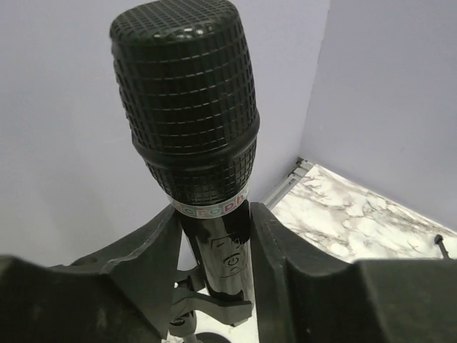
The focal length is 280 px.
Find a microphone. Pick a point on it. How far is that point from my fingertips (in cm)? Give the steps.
Where the fingertips would meet: pixel (218, 210), depth ≈ 14.9 cm
Microphone: pixel (183, 68), depth ≈ 7.1 cm
Ahead = object depth − fingertip depth = 7.1 − 14.9 = -7.8 cm
Right of the fingertips ≈ -0.6 cm
Down from the fingertips ≈ -4.6 cm
Distance = √(ahead² + right² + down²) = √((-7.8)² + (-0.6)² + (-4.6)²) = 9.1 cm
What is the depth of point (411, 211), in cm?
60.4
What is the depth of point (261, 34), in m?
0.382
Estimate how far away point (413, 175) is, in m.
0.570
